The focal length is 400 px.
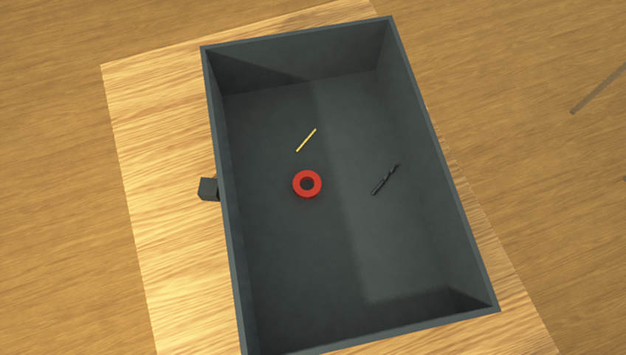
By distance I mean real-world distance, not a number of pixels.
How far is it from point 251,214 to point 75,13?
6.453 ft

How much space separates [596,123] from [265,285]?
1.894m

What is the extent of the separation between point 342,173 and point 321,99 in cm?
19.5

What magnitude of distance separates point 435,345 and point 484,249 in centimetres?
21.8

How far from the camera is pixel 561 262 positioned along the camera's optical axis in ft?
5.476

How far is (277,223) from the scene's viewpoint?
841 millimetres

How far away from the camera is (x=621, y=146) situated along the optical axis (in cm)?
187.6

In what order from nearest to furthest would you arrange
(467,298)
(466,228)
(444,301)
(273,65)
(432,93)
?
(466,228) < (467,298) < (444,301) < (273,65) < (432,93)

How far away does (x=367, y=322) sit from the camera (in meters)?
0.769

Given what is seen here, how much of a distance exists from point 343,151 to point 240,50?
0.307m

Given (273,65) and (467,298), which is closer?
(467,298)

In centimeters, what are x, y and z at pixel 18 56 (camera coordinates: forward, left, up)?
(203.7, 148.7, 61.0)

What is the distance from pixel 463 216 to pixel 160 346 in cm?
59.7

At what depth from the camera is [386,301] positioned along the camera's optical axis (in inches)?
30.86

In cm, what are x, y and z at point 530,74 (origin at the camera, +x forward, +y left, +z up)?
(202.4, -109.2, 51.7)

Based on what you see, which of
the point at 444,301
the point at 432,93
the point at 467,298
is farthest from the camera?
the point at 432,93

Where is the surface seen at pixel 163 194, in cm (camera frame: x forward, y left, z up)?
(86.5, 32.1, -3.7)

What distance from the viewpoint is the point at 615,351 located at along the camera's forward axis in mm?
1543

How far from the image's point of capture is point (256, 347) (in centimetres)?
70.5

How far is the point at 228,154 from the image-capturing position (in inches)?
33.81

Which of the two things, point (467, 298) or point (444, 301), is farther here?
point (444, 301)

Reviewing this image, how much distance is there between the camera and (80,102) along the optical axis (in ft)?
6.361

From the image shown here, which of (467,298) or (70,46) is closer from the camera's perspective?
(467,298)
